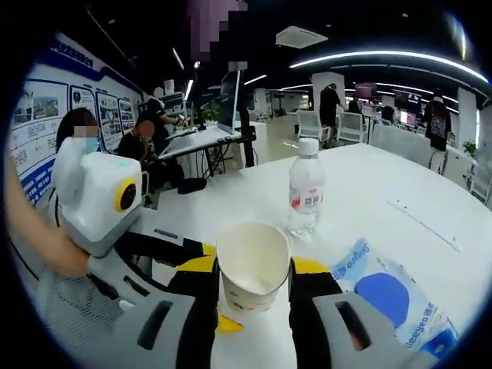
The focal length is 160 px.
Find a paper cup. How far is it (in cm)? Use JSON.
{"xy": [254, 257], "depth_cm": 10.4}
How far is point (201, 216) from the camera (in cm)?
37.7
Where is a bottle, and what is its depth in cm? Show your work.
Position in the image: (306, 173)
Opposite edges: (289, 186), (323, 187)
Size in the image = sqrt((323 - 289)**2 + (187 - 186)**2) = 34 px
True size ~ 5.4 cm
Depth = focal length * true size / size in the image = 160 * 5.4 / 34 = 25.4 cm
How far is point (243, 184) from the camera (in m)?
0.507
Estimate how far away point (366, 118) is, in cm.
246.6
